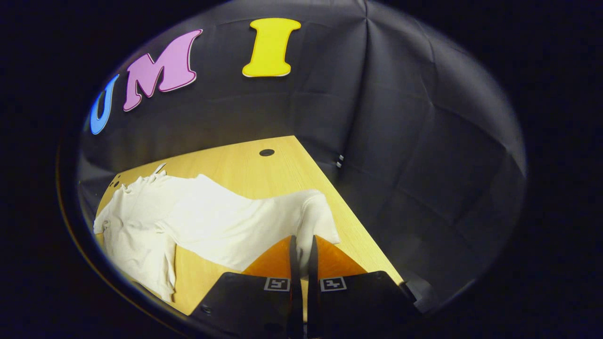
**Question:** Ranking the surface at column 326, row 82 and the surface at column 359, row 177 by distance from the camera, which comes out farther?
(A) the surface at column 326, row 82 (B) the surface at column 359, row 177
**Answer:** (B)

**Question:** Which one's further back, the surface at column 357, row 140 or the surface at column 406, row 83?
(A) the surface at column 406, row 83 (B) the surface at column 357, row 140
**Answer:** (B)

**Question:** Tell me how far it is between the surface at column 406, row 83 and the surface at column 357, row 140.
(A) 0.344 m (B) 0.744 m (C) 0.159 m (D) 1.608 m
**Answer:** (A)

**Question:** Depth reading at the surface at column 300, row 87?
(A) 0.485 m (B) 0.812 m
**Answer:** (A)

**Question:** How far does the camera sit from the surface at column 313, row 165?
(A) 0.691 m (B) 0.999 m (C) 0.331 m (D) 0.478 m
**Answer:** (D)

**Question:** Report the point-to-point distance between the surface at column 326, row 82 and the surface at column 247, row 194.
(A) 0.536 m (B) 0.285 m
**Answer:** (A)

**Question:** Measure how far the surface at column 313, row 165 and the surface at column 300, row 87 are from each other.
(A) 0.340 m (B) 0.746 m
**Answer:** (A)

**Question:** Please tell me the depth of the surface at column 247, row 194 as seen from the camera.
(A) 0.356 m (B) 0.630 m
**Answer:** (A)

